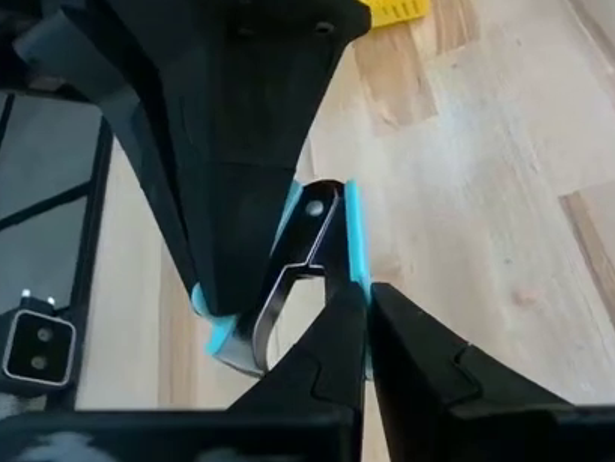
point-to-point distance the staple remover seen at (313, 253)–the spot at pixel (551, 252) - 159 mm
true distance the spot at pixel (486, 42) to the spot at pixel (575, 382) - 214 mm
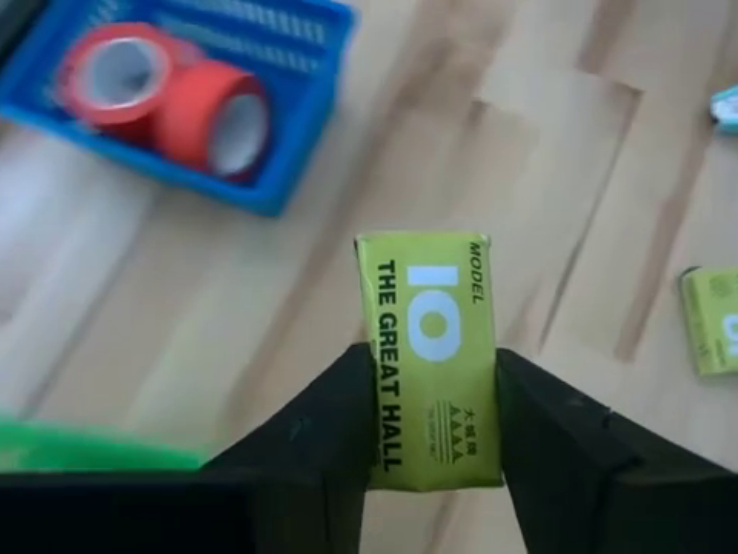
point-to-point distance the yellow-green staple box seen at (428, 362)–the spot at pixel (697, 325) - 209 mm
true distance the spot at pixel (620, 273) to the spot at pixel (454, 503) - 148 mm
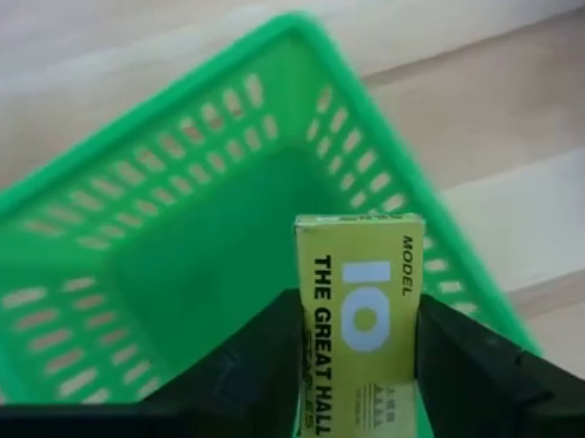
point-to-point distance the small yellow-green box seen at (357, 325)–the spot at pixel (316, 33) - 72 mm
true distance the spot at pixel (410, 353) to the green basket seen at (188, 257) - 98 mm
